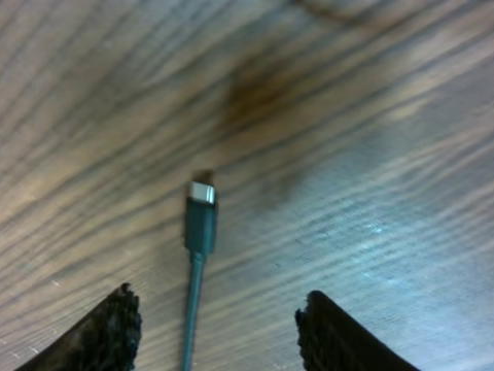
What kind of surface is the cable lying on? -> A wood-grain surface
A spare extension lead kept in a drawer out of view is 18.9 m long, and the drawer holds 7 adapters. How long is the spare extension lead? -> 18.9 m
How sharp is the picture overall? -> The picture is rather blurry, with little fine detail.
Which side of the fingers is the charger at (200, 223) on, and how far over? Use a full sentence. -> Measured left/right from the fingertips, the charger at (200, 223) sits 1.0 cm to the left.
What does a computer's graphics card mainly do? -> It processes and produces the images shown on the screen.
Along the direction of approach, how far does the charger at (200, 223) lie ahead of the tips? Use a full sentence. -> The forward offset of the charger at (200, 223) from the gripper's fingertips along the gripper's axis is 3.6 cm.
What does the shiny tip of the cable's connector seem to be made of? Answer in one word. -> Metal
